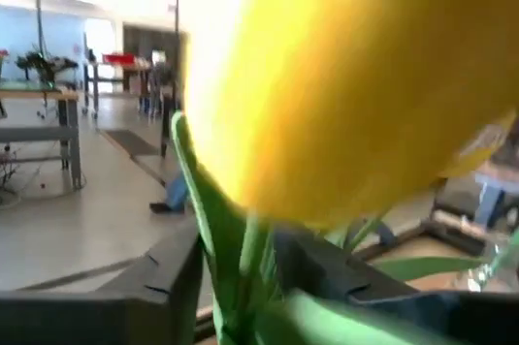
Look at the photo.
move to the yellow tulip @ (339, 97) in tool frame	1.1 cm to the right, 5.0 cm up, 4.3 cm back
